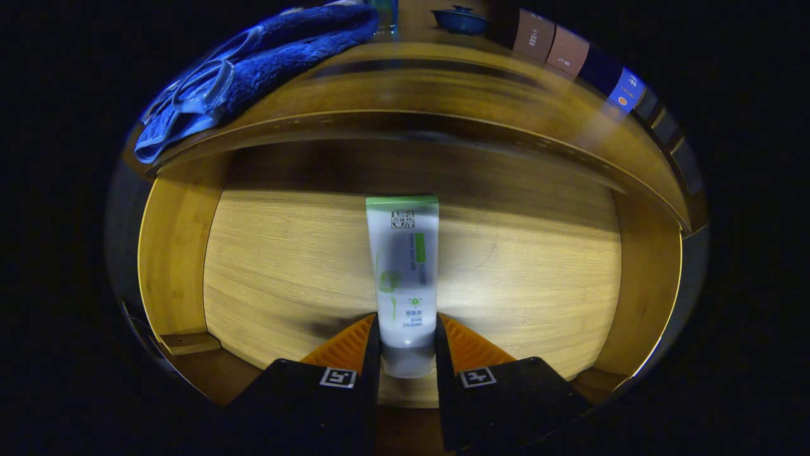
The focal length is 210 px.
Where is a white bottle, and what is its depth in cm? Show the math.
Position in the image: (400, 216)
Edges: (375, 286), (435, 286)
Size in the image = 435 - 375 = 60 px
Actual size: about 3.7 cm
Distance = focal length * actual size / size in the image = 210 * 3.7 / 60 = 12.9 cm
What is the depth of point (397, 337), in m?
0.118
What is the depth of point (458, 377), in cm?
6.3
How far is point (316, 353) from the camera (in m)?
0.083
